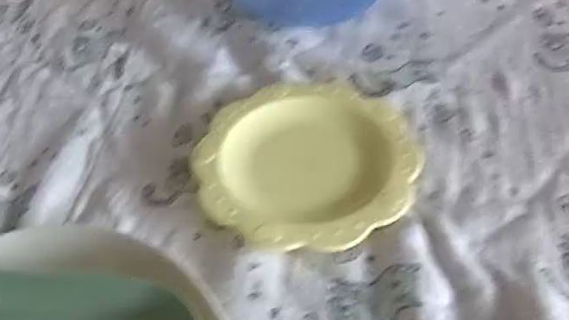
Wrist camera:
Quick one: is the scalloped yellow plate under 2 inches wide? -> no
